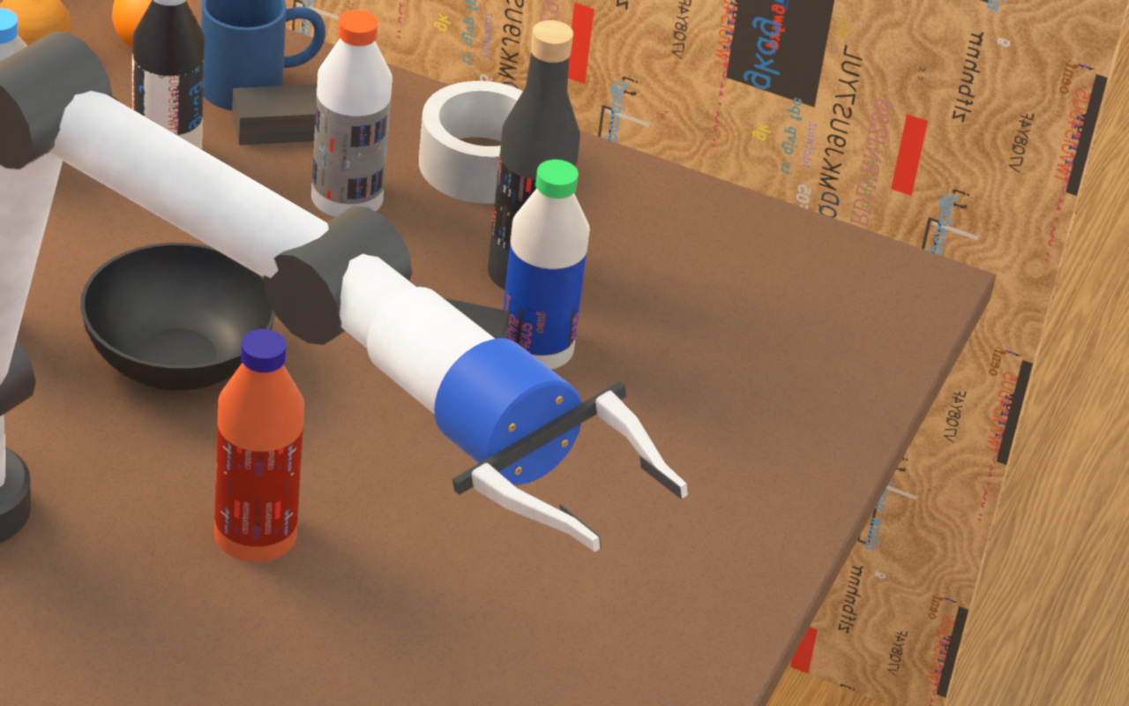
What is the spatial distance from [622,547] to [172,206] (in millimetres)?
496

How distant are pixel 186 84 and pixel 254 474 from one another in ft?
1.44

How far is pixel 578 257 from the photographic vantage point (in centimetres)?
228.9

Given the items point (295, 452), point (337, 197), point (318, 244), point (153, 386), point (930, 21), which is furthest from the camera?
point (930, 21)

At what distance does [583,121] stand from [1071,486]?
2.879ft

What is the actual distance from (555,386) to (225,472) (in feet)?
1.42

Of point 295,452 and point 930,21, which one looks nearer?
point 295,452

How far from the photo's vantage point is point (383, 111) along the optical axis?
94.96 inches

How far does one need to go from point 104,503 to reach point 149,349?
0.543 ft

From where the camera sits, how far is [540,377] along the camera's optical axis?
1.76 m

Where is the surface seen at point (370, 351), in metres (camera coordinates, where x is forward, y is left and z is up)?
(1.839, 0.116, 0.001)

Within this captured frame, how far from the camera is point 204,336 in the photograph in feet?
7.66

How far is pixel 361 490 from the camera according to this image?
7.318 feet

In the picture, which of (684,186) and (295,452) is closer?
(295,452)

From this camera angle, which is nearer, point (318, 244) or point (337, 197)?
point (318, 244)

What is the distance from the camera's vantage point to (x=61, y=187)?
246.1 cm

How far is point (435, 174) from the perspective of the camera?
2.50 metres

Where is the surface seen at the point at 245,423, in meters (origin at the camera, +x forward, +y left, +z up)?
(2.083, 0.216, -0.047)

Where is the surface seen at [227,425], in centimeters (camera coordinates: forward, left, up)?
(209.3, 23.0, -5.0)

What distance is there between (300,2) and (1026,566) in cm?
103.7

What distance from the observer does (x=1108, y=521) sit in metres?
3.45

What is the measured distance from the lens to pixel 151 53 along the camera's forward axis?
2399 millimetres

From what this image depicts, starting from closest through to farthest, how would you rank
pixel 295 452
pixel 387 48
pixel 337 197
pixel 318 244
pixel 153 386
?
1. pixel 318 244
2. pixel 295 452
3. pixel 153 386
4. pixel 337 197
5. pixel 387 48
